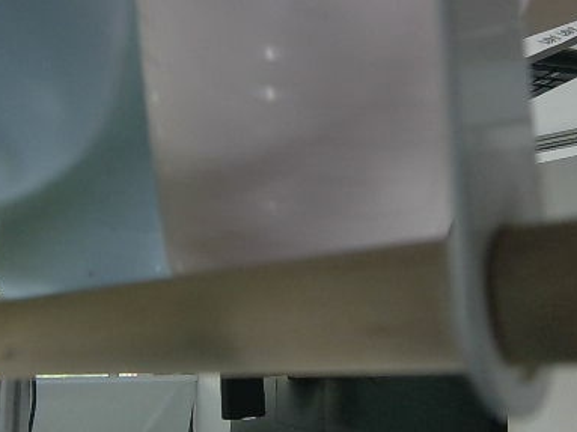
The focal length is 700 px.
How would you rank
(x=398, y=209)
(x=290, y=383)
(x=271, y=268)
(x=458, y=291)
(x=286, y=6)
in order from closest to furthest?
(x=458, y=291), (x=271, y=268), (x=286, y=6), (x=398, y=209), (x=290, y=383)

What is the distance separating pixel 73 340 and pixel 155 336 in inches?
0.66

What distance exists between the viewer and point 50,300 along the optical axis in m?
0.106

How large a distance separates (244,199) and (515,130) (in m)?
0.133

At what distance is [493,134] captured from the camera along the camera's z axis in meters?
0.067

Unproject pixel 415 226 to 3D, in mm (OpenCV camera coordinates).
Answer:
(39, 3, 216)

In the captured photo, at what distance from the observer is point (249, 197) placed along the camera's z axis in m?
0.199

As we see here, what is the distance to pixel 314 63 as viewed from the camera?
189mm

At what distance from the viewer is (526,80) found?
7.6cm

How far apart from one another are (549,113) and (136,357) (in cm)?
87.0

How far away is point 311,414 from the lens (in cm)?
65.7

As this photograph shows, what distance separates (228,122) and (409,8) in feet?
0.192

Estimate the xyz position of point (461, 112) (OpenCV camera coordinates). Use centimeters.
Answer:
(1.6, -0.9, 6.3)

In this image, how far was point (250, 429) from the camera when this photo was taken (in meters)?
0.787

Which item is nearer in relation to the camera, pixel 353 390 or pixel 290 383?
pixel 353 390

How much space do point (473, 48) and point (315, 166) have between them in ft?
0.429

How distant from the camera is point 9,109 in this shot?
0.577ft

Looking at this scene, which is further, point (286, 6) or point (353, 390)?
point (353, 390)

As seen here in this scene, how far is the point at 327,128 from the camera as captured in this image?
195 mm

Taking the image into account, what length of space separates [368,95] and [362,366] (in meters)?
0.132

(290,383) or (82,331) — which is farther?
(290,383)

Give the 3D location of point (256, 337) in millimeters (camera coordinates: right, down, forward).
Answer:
(-4, 13, 78)

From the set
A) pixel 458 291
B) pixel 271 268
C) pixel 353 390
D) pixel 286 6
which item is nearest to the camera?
pixel 458 291
